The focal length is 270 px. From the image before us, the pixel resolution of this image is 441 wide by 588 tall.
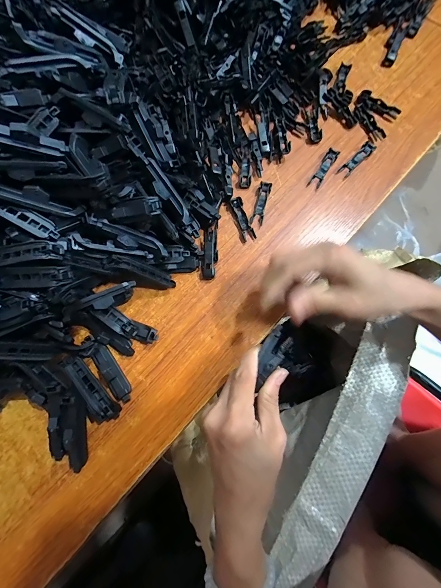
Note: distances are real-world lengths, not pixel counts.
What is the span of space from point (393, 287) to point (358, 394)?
0.146 metres

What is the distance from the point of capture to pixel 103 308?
274 mm

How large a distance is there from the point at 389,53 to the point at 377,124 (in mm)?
115

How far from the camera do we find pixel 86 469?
10.47 inches

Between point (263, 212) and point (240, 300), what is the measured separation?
0.362ft

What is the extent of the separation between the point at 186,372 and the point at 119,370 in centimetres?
7.0

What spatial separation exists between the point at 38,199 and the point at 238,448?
26.1 cm

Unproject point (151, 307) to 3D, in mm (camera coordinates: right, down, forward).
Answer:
(-76, 15, 302)

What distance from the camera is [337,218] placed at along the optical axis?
319mm

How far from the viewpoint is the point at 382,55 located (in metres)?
0.371

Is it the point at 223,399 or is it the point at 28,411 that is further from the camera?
the point at 28,411

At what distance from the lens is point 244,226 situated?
1.043 ft

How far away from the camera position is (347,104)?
33.9cm

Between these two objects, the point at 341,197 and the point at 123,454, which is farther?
the point at 341,197

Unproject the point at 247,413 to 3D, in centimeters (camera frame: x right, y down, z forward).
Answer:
(2.0, 8.8, 20.3)

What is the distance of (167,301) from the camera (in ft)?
0.996

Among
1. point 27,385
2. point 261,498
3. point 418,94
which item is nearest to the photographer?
point 261,498

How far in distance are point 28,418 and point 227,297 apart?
9.40 inches

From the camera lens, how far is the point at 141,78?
287 mm

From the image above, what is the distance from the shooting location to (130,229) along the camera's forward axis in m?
0.262

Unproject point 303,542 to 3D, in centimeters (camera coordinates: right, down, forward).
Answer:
(8.5, 25.2, 28.0)

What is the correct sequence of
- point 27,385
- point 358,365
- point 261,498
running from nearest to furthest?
1. point 261,498
2. point 27,385
3. point 358,365

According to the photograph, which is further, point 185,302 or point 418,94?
point 418,94
